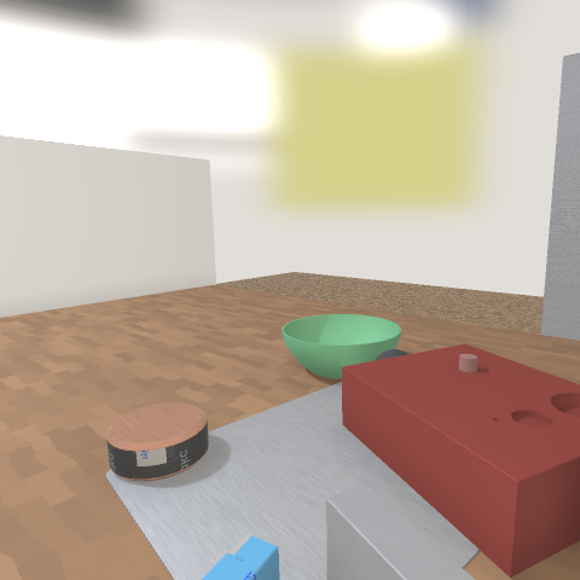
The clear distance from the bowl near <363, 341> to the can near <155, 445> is 16.5 centimetres.
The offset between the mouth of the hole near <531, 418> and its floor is 0.6 centimetres.
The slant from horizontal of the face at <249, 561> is 0°.
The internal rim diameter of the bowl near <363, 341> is 16.7 centimetres.
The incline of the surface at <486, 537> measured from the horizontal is 90°.
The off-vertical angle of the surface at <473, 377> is 88°.
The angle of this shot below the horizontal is 10°.
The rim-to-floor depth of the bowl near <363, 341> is 5.7 centimetres.
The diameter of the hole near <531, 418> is 2.9 centimetres.
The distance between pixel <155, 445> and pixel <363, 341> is 38.3 centimetres.
